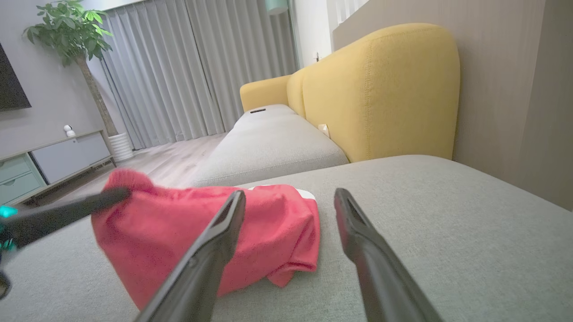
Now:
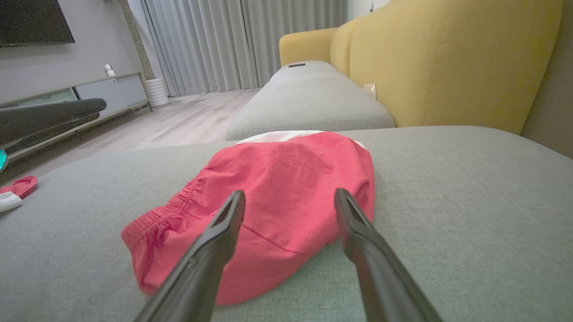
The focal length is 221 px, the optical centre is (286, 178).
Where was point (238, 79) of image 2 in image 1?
[204, 126]
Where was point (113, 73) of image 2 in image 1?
[72, 133]
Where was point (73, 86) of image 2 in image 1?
[29, 151]
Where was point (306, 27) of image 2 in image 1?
[263, 75]
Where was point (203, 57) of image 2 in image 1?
[167, 109]
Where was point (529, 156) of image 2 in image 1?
[450, 178]
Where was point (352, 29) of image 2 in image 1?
[303, 76]
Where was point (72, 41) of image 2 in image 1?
[28, 106]
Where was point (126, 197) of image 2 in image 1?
[88, 269]
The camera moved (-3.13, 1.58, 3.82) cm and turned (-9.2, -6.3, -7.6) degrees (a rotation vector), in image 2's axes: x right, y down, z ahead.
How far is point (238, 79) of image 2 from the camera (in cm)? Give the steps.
Match in image 1: (204, 126)
Lens distortion: small
With the camera's turn undone = (204, 126) rotated by (9.2, 6.3, 7.6) degrees = (237, 80)
Disparity in x = 237 − 238 = -1 px, too small to triangulate
Depth by eye ≈ 374.6 cm
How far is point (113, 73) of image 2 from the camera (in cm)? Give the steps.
Match in image 1: (72, 133)
Lens distortion: too large to triangulate
Depth by eye ≈ 271.0 cm
